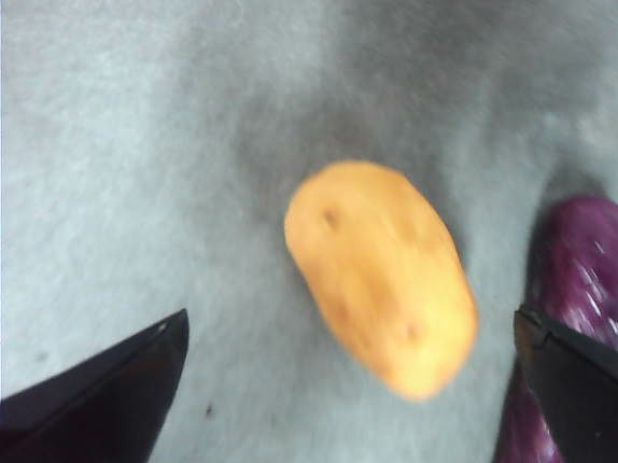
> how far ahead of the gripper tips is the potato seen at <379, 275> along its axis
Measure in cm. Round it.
4 centimetres.
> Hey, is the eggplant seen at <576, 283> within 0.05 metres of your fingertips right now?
No.
